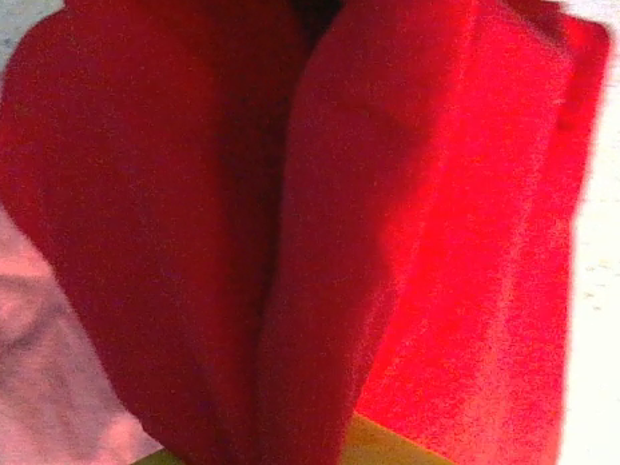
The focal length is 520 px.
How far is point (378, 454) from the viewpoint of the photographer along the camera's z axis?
72 millimetres

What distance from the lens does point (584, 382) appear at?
268 millimetres

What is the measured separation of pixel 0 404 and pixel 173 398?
186 mm

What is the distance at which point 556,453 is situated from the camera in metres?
0.26

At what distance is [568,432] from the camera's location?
270mm

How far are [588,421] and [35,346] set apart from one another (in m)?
0.27

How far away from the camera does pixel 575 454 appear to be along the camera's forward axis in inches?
10.65

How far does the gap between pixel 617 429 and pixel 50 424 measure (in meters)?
0.28

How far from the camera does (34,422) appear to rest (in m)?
0.22

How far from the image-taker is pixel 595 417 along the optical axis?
27.0cm

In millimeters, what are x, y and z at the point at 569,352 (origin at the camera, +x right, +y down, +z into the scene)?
(133, 61, 268)

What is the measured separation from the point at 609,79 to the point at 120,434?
285 millimetres

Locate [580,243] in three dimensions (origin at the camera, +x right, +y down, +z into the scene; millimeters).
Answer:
(135, 6, 265)

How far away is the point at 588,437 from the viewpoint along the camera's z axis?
0.886ft

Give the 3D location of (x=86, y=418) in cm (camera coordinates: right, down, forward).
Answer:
(-10.0, 8.3, 22.4)

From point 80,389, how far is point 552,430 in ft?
0.75

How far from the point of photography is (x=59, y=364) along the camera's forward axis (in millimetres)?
225
